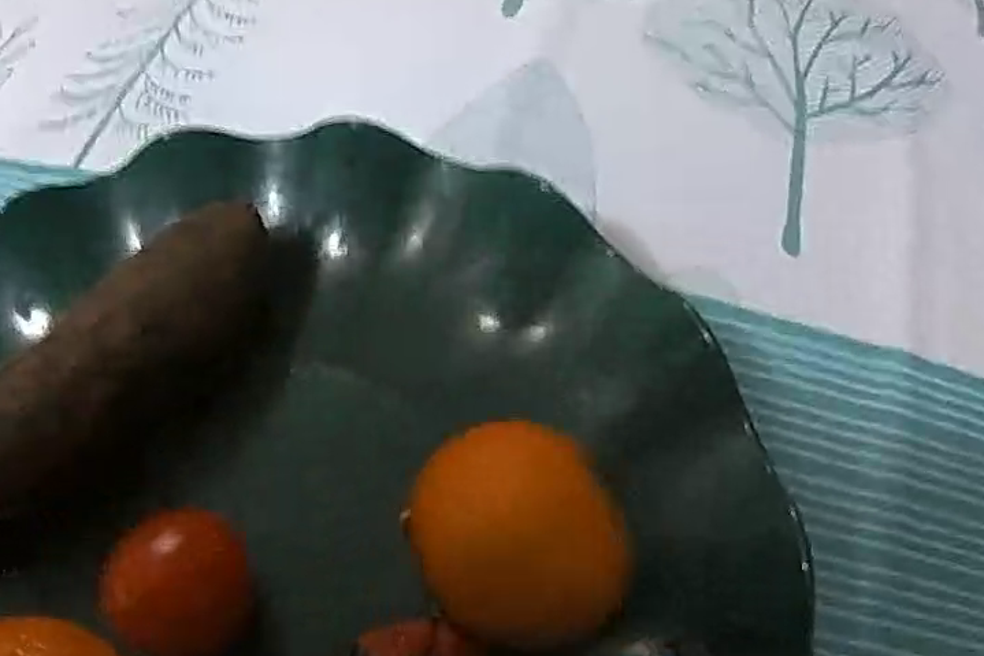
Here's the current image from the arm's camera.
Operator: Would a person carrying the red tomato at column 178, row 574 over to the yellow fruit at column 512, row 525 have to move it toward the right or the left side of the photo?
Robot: right
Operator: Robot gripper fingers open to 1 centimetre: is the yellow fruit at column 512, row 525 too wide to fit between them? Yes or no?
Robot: yes
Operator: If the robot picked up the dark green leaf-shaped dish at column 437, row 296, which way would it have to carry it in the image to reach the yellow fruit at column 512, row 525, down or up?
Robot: down
